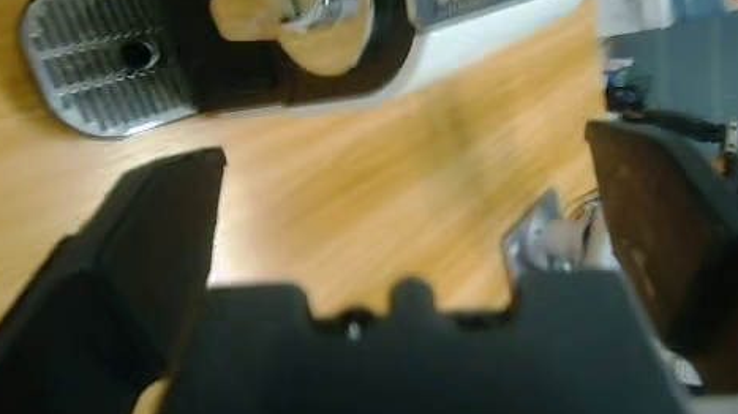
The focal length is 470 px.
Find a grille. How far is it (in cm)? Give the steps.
Position in the image: (100, 56)
Opposite edges: (39, 82), (165, 35)
Size in pixels = √((165 - 39)² + (82 - 35)²) = 134 px
True size ≈ 7.1 cm
Distance = focal length × true size / size in pixels = 470 × 7.1 / 134 = 24.9 cm
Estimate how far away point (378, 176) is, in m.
0.471
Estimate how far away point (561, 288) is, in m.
0.055
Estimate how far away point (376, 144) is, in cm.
46.8
